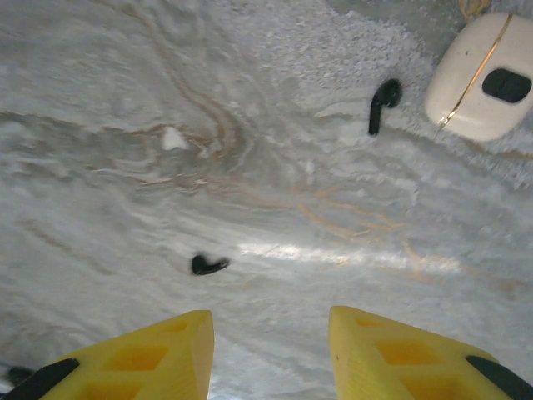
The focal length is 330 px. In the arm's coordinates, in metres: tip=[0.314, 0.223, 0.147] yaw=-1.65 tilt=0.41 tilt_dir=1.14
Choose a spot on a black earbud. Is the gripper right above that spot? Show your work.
Black earbud: pixel (387, 96)
Spot straight below the gripper: (346, 196)
Offset right in the image: about 0.020 m
Offset up in the image: about 0.062 m
Image right, in the arm's axes = (cos(yaw), sin(yaw)) = (cos(-1.65), sin(-1.65)) = (-0.079, -0.997)
Image up, in the arm's axes = (-sin(yaw), cos(yaw)) = (0.997, -0.079)
Move = offset right * image right + offset up * image up = 0.020 * (-0.079, -0.997) + 0.062 * (0.997, -0.079) = (0.060, -0.025) m
Target = tip + move = (0.314, 0.223) + (0.060, -0.025) = (0.374, 0.198) m
Length of the move = sqrt(0.060^2 + (-0.025)^2) = 0.065 m
Lined up (within 0.02 m)? 0.065 >= 0.02, so no
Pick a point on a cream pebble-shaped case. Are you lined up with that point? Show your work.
Cream pebble-shaped case: pixel (480, 93)
Spot straight below the gripper: (346, 196)
Offset right in the image: about 0.061 m
Offset up in the image: about 0.062 m
Image right, in the arm's axes = (cos(yaw), sin(yaw)) = (cos(-1.65), sin(-1.65)) = (-0.079, -0.997)
Image up, in the arm's axes = (-sin(yaw), cos(yaw)) = (0.997, -0.079)
Move = offset right * image right + offset up * image up = 0.061 * (-0.079, -0.997) + 0.062 * (0.997, -0.079) = (0.057, -0.066) m
Target = tip + move = (0.314, 0.223) + (0.057, -0.066) = (0.371, 0.157) m
Length of the move = sqrt(0.057^2 + (-0.066)^2) = 0.087 m
Lined up (within 0.02 m)? 0.087 >= 0.02, so no
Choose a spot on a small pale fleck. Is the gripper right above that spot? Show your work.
Small pale fleck: pixel (172, 139)
Spot straight below the gripper: (346, 196)
Offset right in the image: about -0.129 m
Offset up in the image: about 0.033 m
Image right, in the arm's axes = (cos(yaw), sin(yaw)) = (cos(-1.65), sin(-1.65)) = (-0.079, -0.997)
Image up, in the arm's axes = (-sin(yaw), cos(yaw)) = (0.997, -0.079)
Move = offset right * image right + offset up * image up = -0.129 * (-0.079, -0.997) + 0.033 * (0.997, -0.079) = (0.043, 0.126) m
Target = tip + move = (0.314, 0.223) + (0.043, 0.126) = (0.357, 0.349) m
Length of the move = sqrt(0.043^2 + 0.126^2) = 0.133 m
Lined up (within 0.02 m)? 0.133 >= 0.02, so no
